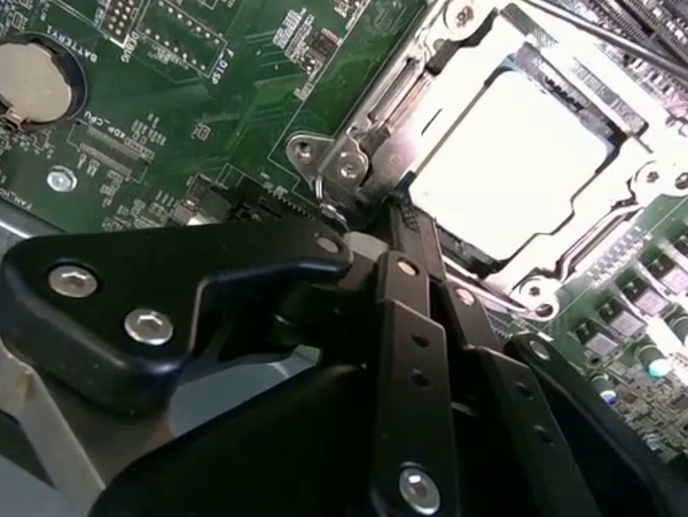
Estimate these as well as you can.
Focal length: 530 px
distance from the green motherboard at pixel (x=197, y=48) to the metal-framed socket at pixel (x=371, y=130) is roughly 1.9 in
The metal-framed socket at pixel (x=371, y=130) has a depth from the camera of 5.5 in.
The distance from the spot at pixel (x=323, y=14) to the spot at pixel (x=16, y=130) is 3.4 in.
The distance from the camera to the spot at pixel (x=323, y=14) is 5.2 in.
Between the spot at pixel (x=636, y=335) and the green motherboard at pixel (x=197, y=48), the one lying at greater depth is the spot at pixel (x=636, y=335).
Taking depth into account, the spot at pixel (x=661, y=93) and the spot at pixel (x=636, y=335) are 3.3 in apart.
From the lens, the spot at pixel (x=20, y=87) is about 5.4 in away.
